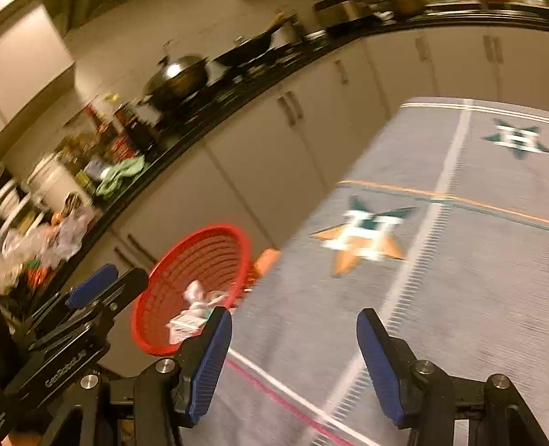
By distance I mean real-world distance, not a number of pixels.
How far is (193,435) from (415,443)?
22.3cm

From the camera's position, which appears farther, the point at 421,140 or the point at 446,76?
the point at 446,76

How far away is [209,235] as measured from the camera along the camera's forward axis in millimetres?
411

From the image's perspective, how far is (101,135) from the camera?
0.77 meters

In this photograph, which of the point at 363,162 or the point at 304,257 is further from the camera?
the point at 363,162

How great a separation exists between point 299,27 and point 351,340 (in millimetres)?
1804

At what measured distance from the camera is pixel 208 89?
1.03 metres

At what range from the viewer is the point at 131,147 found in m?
0.86

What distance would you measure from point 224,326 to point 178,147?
0.77m

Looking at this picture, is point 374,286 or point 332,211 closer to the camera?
point 374,286

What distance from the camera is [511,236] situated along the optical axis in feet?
0.58

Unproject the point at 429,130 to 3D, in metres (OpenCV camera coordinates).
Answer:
(0.229, -0.144, 0.344)

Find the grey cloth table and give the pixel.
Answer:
(476,290)

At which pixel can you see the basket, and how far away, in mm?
(205, 254), 432 mm

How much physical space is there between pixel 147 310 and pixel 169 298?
0.161 ft

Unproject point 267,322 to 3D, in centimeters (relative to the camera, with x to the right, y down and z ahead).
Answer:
(-0.7, 9.2, 23.9)

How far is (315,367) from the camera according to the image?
0.619 ft

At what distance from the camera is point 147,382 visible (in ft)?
0.21

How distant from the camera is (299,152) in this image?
3.660ft
